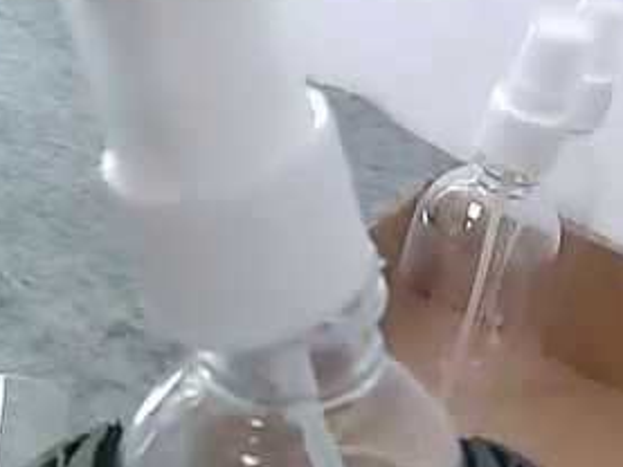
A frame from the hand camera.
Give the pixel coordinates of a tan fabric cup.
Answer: No tan fabric cup visible.
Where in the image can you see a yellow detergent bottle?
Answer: Not in frame.
